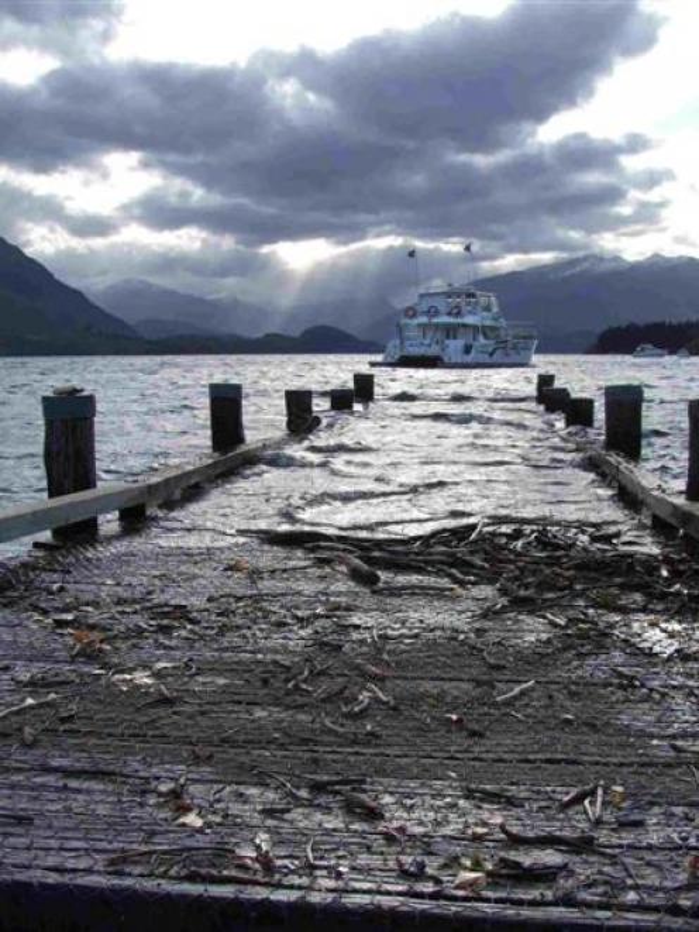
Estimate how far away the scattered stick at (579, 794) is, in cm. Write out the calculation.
Edges: (559, 808), (599, 783)
True size ~ 12.4 cm
Size in pixels = sqrt((599 - 559)**2 + (808 - 783)**2) = 47 px
Focal length ~ 930 px
Depth = focal length * true size / size in pixels = 930 * 12.4 / 47 = 245.4 cm
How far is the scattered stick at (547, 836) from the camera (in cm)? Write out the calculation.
Edges: (501, 832), (594, 844)
True size ~ 21.9 cm
Size in pixels = sqrt((594 - 501)**2 + (844 - 832)**2) = 94 px
Depth = focal length * true size / size in pixels = 930 * 21.9 / 94 = 216.7 cm
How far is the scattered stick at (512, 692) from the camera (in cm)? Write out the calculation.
Edges: (495, 703), (536, 682)
True size ~ 16.0 cm
Size in pixels = sqrt((536 - 495)**2 + (703 - 682)**2) = 46 px
Depth = focal length * true size / size in pixels = 930 * 16.0 / 46 = 323.5 cm
